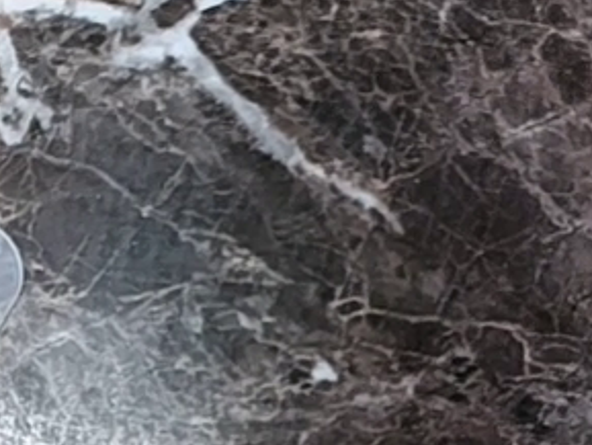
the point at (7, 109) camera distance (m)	0.112
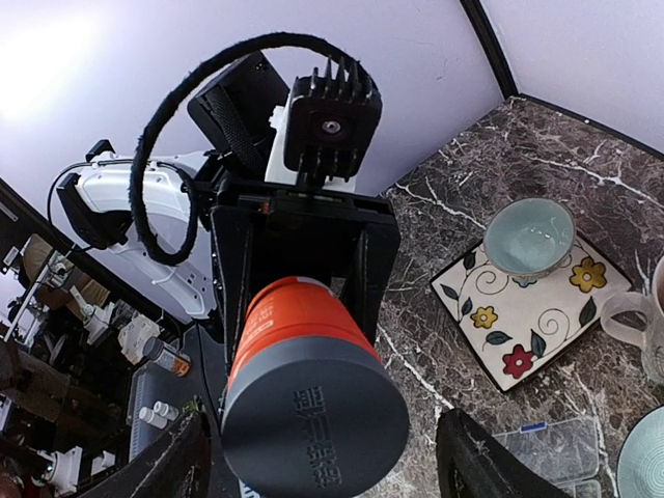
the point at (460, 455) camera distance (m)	0.077
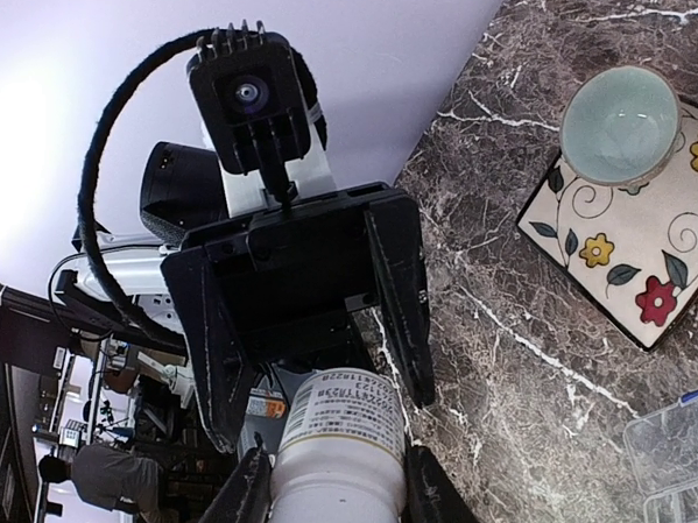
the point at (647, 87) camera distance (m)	0.255
